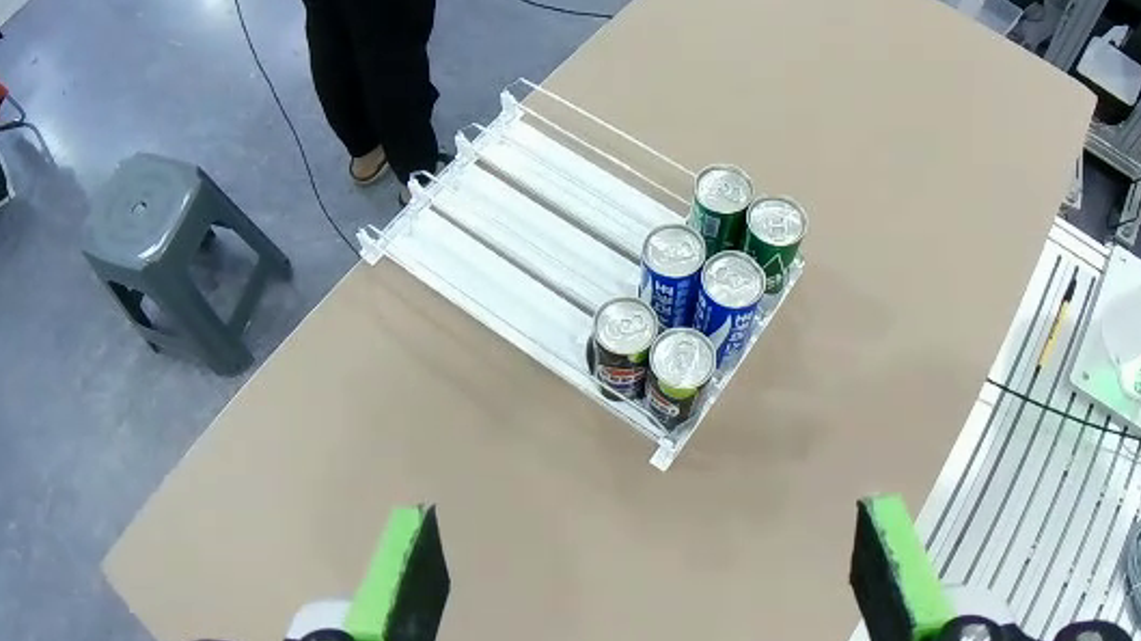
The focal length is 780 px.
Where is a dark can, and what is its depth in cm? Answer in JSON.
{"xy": [682, 355], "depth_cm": 59.8}
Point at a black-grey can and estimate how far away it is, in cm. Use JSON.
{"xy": [626, 322], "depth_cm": 60.9}
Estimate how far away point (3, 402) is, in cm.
149.7
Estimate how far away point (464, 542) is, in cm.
63.6
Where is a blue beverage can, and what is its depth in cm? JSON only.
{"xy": [674, 251], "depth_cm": 62.3}
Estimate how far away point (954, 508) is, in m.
0.802
